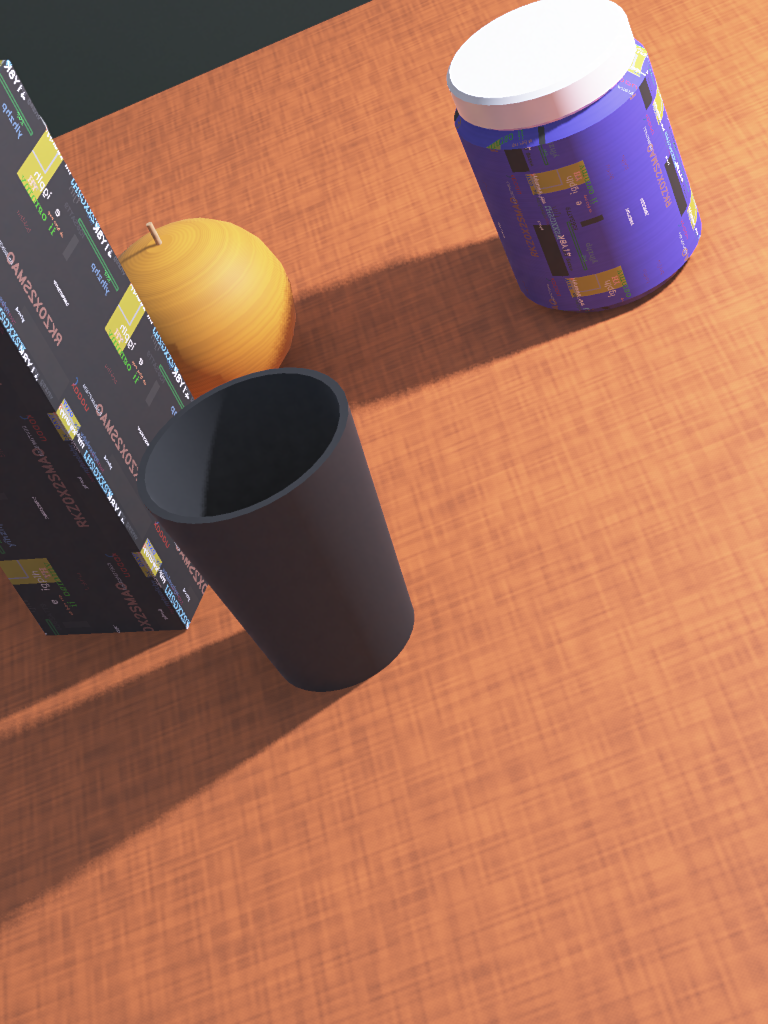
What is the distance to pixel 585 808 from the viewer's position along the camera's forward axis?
2.101ft

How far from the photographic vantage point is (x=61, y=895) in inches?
27.41

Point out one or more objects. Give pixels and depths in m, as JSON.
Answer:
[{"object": "cup", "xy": [293, 542], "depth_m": 0.667}]

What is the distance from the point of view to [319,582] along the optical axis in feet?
2.240

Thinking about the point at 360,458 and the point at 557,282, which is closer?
the point at 360,458

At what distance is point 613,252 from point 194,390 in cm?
18.0

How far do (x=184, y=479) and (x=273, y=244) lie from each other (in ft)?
0.912

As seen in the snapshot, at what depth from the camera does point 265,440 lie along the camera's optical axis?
724mm

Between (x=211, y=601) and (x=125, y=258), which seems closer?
(x=211, y=601)

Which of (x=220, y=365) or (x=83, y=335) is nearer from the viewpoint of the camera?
(x=83, y=335)

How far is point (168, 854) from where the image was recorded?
692 millimetres

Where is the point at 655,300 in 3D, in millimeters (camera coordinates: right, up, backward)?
(109, 85, -823)

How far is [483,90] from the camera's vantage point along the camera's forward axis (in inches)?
30.66

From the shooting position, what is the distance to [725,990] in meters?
0.573

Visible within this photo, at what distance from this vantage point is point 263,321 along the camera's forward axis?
2.750 ft

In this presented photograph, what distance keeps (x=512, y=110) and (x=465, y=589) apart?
183mm

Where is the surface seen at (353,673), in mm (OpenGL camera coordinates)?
(-11, -56, -716)

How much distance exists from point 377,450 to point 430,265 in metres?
0.122
